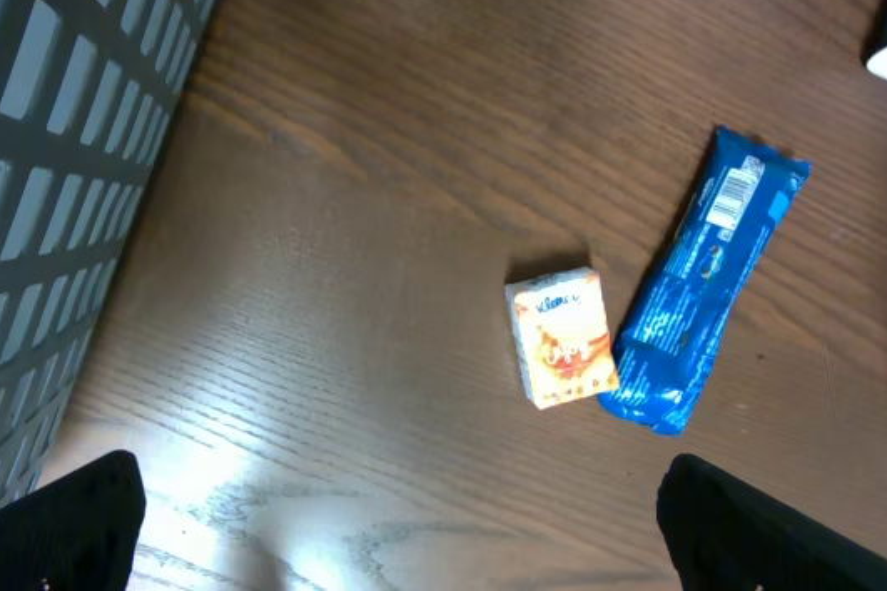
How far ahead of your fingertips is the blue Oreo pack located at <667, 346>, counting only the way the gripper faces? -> 212 mm in the pointing direction.
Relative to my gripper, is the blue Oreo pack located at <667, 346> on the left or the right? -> right
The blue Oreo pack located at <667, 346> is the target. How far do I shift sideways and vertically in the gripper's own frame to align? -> Move the gripper 165 mm to the right and 104 mm down.
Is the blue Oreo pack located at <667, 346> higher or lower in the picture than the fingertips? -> In the picture, the blue Oreo pack located at <667, 346> appears higher than the fingertips.
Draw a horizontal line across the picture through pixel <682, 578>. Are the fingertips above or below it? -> In the picture, the fingertips are above pixel <682, 578>.
